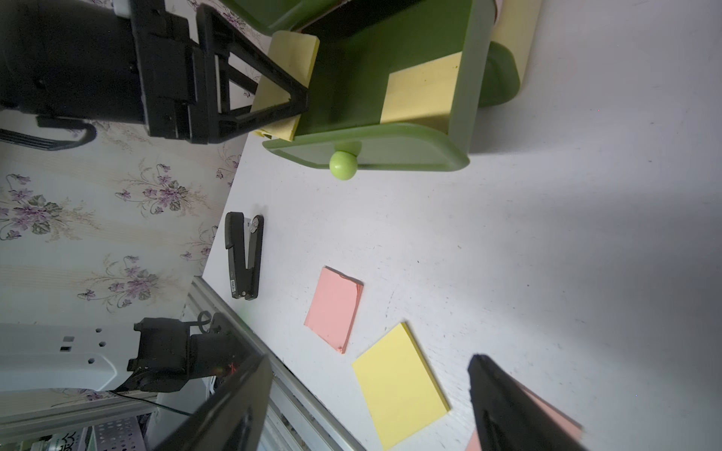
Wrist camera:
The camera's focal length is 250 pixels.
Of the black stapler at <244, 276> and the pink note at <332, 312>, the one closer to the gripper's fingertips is the pink note.
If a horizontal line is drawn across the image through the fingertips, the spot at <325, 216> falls above it.
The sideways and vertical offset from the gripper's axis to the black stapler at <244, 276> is 21 cm to the left and 18 cm down.
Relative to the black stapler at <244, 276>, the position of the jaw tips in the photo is lower.
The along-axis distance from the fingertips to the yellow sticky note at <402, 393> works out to 8 cm.
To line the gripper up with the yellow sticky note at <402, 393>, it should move 4 cm to the right and 15 cm down.
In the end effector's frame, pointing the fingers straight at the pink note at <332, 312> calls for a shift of 4 cm to the left and 14 cm down.
